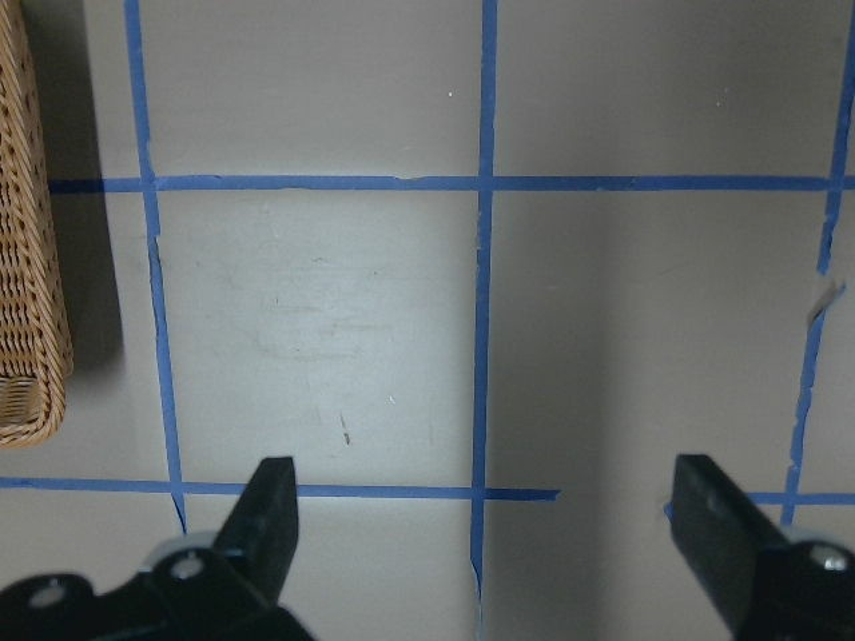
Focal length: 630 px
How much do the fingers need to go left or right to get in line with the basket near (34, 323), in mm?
left: 281 millimeters
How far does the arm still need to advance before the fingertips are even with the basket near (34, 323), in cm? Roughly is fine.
approximately 24 centimeters
